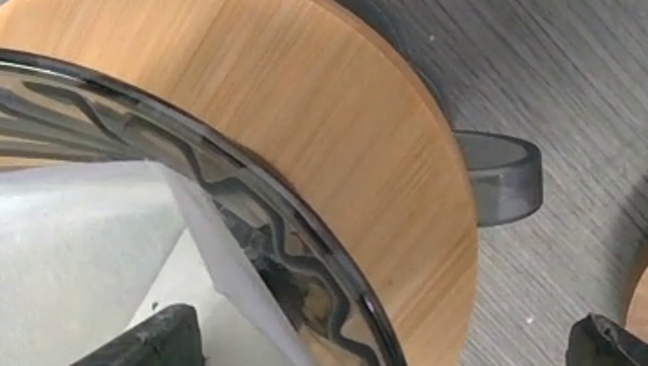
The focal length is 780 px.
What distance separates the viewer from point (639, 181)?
9.22 inches

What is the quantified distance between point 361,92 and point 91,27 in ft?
0.168

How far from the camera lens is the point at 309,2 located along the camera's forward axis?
143 millimetres

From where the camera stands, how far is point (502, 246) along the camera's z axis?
249 millimetres

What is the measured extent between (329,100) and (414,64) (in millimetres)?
96

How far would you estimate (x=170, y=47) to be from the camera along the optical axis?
5.86 inches

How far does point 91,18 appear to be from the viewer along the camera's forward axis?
0.150 metres

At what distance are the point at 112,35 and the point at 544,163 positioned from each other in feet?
0.460

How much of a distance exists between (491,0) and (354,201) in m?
0.103

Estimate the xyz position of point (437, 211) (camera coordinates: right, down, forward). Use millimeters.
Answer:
(22, 6, 150)

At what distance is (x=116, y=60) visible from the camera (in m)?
0.152

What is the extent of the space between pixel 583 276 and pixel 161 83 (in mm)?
158

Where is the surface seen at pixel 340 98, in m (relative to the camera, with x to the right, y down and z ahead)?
(0.003, -0.016, 0.146)

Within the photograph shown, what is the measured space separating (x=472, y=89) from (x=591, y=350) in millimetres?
123

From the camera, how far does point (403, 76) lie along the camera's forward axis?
144mm

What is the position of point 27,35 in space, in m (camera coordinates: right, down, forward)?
(-0.055, -0.027, 0.153)

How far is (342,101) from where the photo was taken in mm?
147

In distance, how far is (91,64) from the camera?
0.153 meters
